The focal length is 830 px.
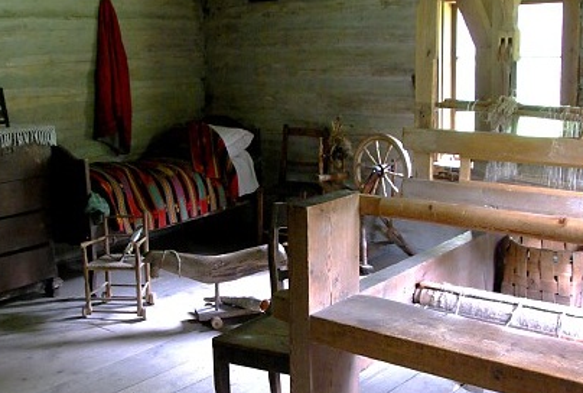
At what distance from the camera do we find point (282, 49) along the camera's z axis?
20.2 feet

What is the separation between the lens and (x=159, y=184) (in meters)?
5.30

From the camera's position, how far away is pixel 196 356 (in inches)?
152

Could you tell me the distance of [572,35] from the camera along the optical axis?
4.64 m

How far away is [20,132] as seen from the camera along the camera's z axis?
4689mm

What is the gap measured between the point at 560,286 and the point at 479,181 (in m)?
0.48

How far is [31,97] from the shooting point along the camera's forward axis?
546 cm

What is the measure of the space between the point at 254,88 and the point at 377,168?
2630 millimetres

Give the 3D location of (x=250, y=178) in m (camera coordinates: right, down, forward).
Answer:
(-0.30, -0.13, 5.90)

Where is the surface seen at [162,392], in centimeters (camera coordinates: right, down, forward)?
(-55, 83, 345)

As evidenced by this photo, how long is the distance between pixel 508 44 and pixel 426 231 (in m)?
2.46

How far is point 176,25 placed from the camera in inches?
256

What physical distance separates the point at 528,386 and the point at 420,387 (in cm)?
157

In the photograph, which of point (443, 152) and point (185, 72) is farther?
point (185, 72)

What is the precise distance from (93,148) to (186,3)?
57.7 inches

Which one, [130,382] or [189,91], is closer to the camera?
[130,382]

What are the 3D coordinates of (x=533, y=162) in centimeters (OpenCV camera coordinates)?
(77, -11, 269)

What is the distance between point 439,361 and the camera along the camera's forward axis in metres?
2.11

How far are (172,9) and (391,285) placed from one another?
4251 mm

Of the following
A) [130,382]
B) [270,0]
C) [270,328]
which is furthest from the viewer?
[270,0]

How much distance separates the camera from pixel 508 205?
102 inches

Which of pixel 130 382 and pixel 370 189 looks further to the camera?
pixel 370 189

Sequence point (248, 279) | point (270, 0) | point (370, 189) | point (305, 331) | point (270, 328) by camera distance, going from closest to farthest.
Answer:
point (305, 331) < point (270, 328) < point (370, 189) < point (248, 279) < point (270, 0)
